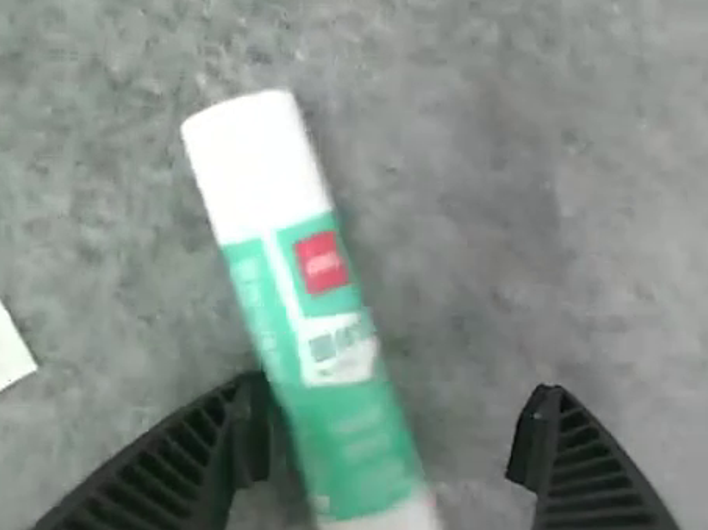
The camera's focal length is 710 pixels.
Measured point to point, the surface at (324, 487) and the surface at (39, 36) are 102 millimeters apart.
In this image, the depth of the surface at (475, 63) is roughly 161 millimeters.
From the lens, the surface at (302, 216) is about 133 millimeters away.
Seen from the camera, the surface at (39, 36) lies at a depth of 132 millimeters.
